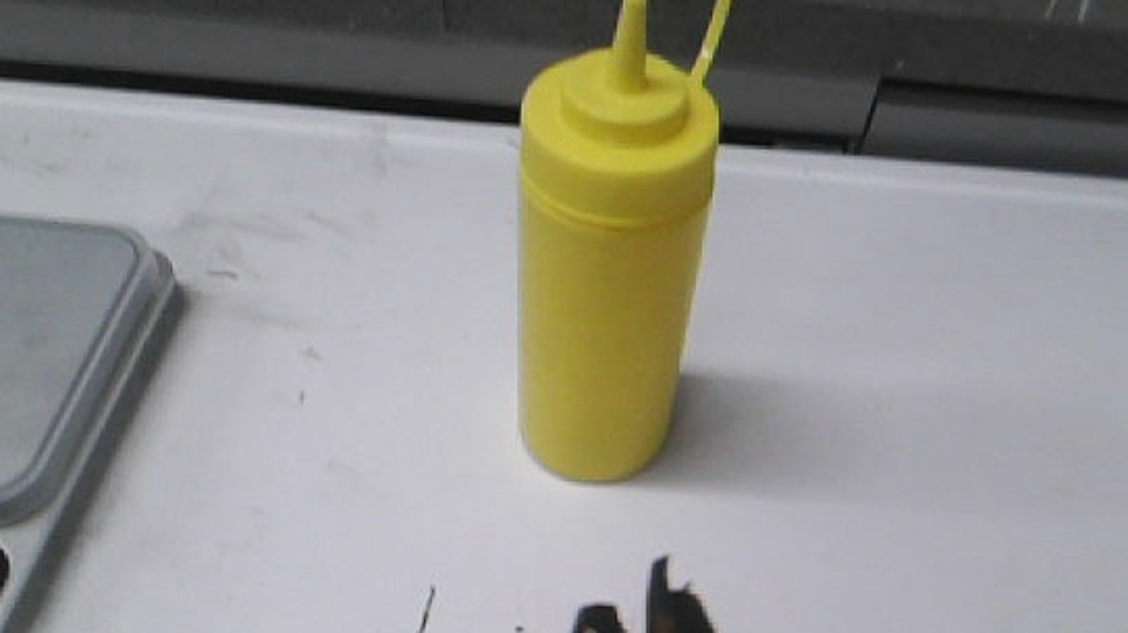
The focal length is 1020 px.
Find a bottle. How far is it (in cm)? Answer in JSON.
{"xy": [622, 127], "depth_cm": 29.0}
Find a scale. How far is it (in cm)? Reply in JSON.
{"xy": [69, 304], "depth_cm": 40.3}
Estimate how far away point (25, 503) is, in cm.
35.6
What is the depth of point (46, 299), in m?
0.403
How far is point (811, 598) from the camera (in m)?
0.389
